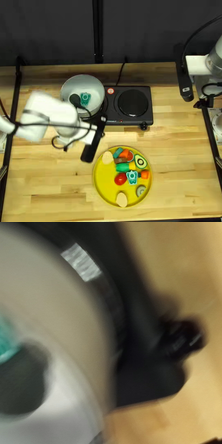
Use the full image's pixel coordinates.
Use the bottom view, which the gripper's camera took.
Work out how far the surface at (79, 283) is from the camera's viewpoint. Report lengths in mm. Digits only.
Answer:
206
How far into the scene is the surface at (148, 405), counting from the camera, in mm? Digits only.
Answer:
372
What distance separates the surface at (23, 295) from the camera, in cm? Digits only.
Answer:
15.2
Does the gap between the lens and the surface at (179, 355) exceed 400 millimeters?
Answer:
no
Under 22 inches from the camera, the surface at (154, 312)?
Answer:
yes
